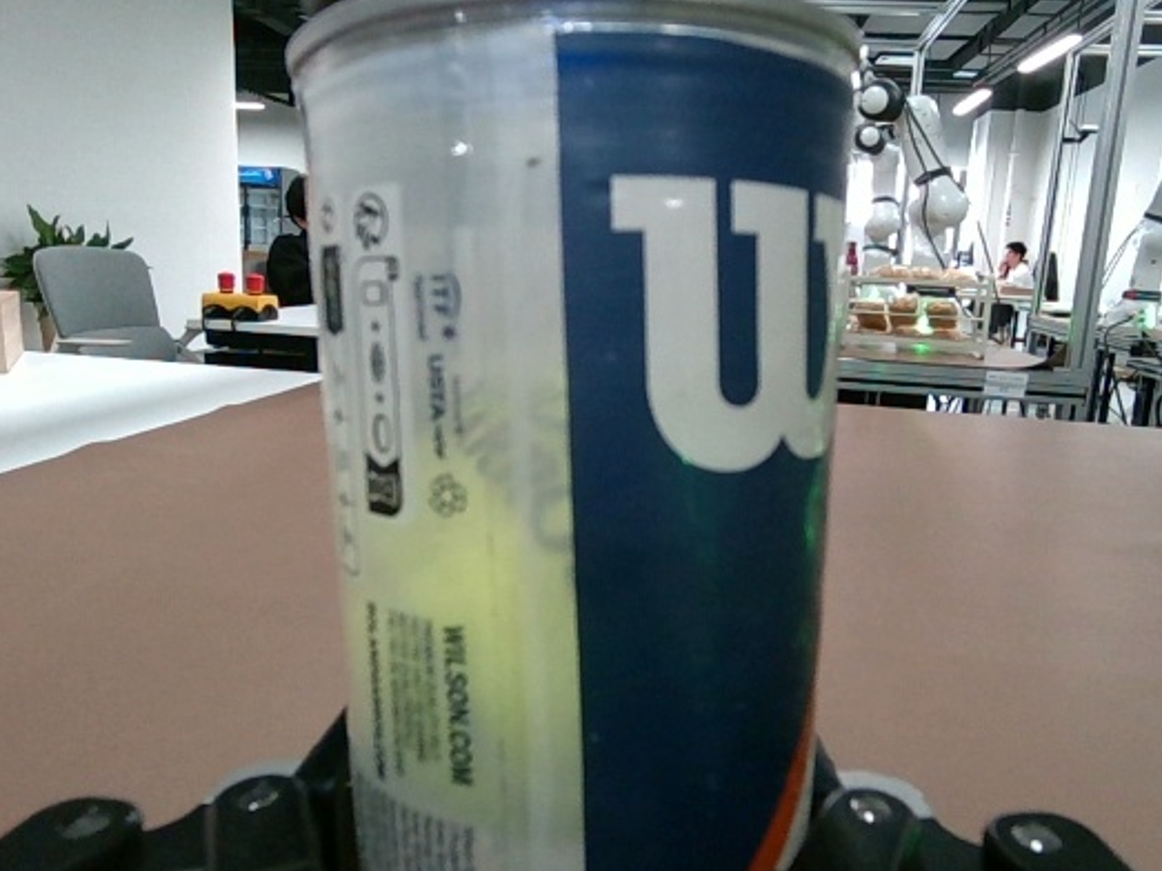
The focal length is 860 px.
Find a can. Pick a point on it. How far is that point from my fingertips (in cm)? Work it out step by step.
Where the fingertips would meet: at (581, 748), depth ≈ 16.4 cm
Can: at (583, 438), depth ≈ 8.8 cm
Forward = object depth - fingertip depth = 8.8 - 16.4 = -7.6 cm
Right of the fingertips ≈ 0.5 cm
Down from the fingertips ≈ -6.1 cm
Straight-line distance = sqrt(forward^2 + right^2 + down^2) = sqrt((-7.6)^2 + 0.5^2 + (-6.1)^2) = 9.8 cm
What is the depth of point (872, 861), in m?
0.101
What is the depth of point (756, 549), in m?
0.095
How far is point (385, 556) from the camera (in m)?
0.095
